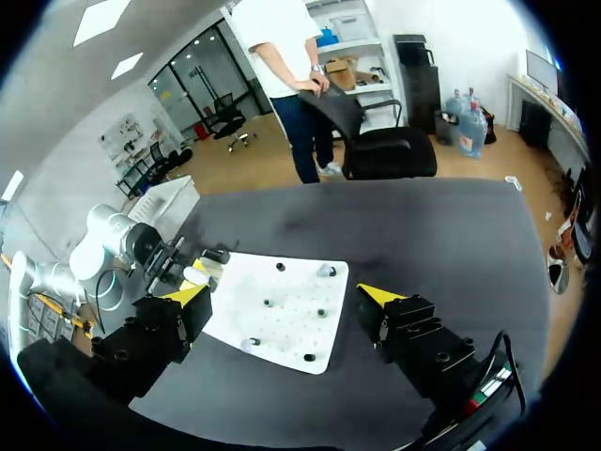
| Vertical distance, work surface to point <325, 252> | 0 inches |
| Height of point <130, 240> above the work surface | 6 inches |
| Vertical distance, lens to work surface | 10 inches |
